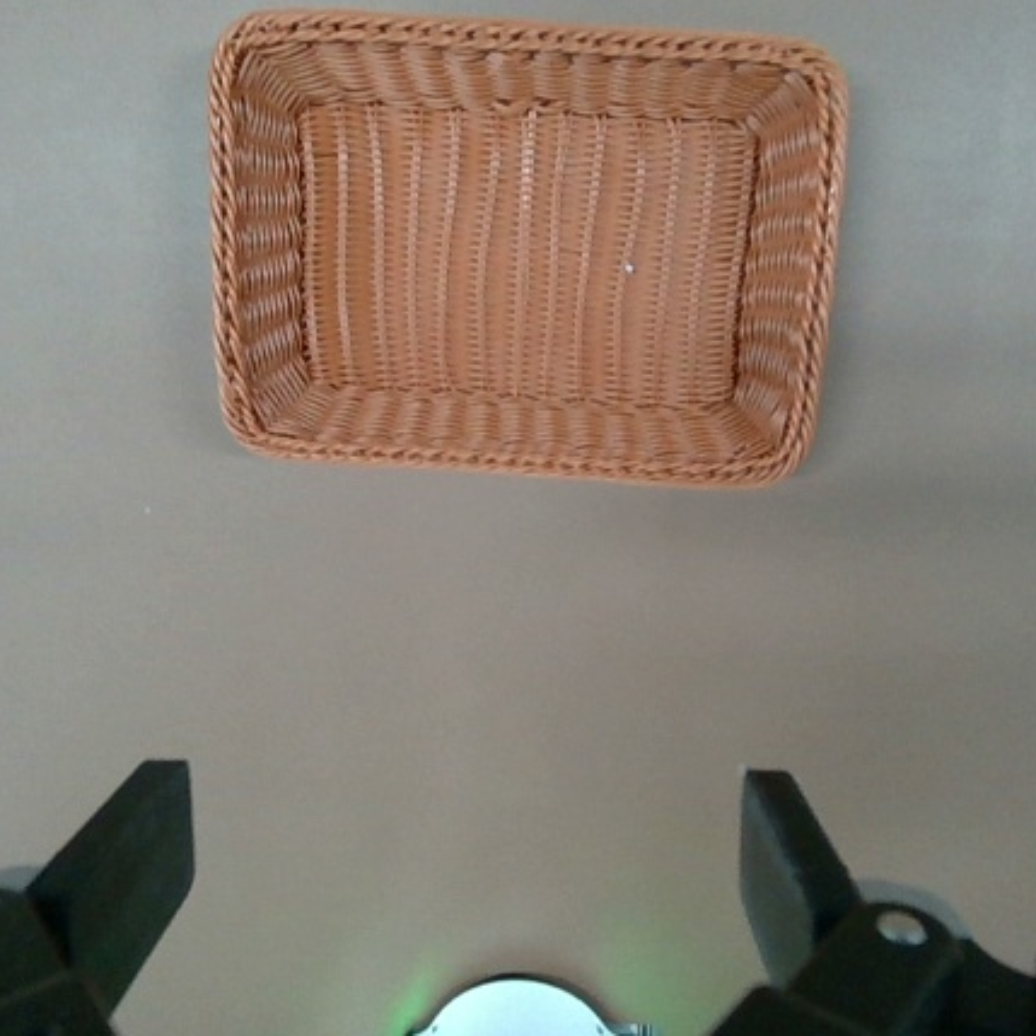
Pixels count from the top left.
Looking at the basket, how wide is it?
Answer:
9.5 in.
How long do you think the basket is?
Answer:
13.6 in.
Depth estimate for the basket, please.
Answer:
22.6 in.
